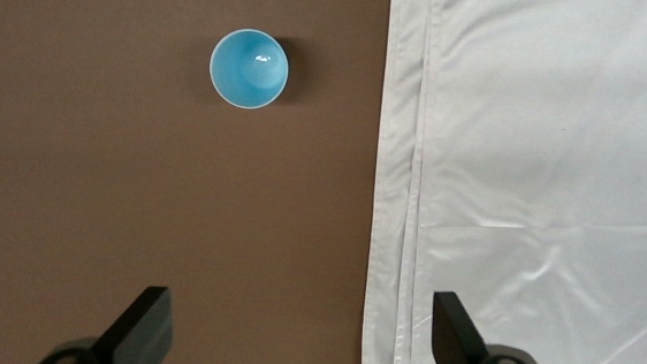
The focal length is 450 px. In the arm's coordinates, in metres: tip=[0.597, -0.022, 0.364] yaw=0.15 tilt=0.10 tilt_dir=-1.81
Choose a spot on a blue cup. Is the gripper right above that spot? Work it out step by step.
Blue cup: pixel (249, 63)
Spot straight below the gripper: (333, 140)
Error right in the picture ≈ -0.093 m
Error up in the picture ≈ 0.091 m
Picture right, in the arm's axes = (cos(yaw), sin(yaw)) = (cos(0.15), sin(0.15)) = (0.989, 0.149)
Picture up, in the arm's axes = (-sin(yaw), cos(yaw)) = (-0.149, 0.989)
Move = error right × picture right + error up × picture up = -0.093 × (0.989, 0.149) + 0.091 × (-0.149, 0.989) = (-0.106, 0.076) m
New position = tip + move = (0.597, -0.022) + (-0.106, 0.076) = (0.491, 0.054) m
Length of the move = √((-0.106)² + 0.076²) = 0.130 m
Lined up (within 0.02 m)? 0.130 ≥ 0.02, so no
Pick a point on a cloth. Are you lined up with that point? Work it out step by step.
Cloth: pixel (535, 169)
Spot straight below the gripper: (333, 140)
Error right in the picture ≈ 0.239 m
Error up in the picture ≈ -0.038 m
Picture right, in the arm's axes = (cos(yaw), sin(yaw)) = (cos(0.15), sin(0.15)) = (0.989, 0.149)
Picture up, in the arm's axes = (-sin(yaw), cos(yaw)) = (-0.149, 0.989)
Move = error right × picture right + error up × picture up = 0.239 × (0.989, 0.149) + (-0.038) × (-0.149, 0.989) = (0.242, -0.002) m
New position = tip + move = (0.597, -0.022) + (0.242, -0.002) = (0.839, -0.024) m
Length of the move = √(0.242² + (-0.002)²) = 0.242 m
Lined up (within 0.02 m)? 0.242 ≥ 0.02, so no
